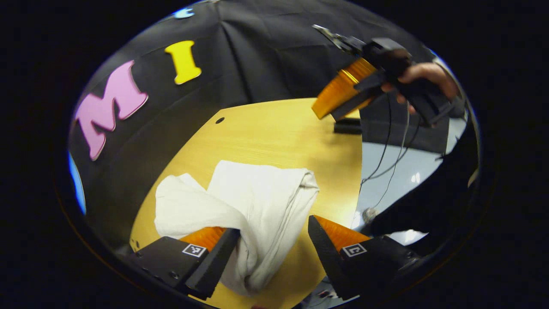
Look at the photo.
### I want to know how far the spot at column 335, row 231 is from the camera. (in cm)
approximately 9.1cm

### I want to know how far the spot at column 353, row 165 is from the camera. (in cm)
approximately 25.4cm

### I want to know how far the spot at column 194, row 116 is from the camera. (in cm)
approximately 64.7cm

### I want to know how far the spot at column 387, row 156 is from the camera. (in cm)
approximately 80.1cm

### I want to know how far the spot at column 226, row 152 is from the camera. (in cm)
approximately 44.5cm

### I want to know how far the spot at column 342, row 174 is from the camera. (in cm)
approximately 25.0cm

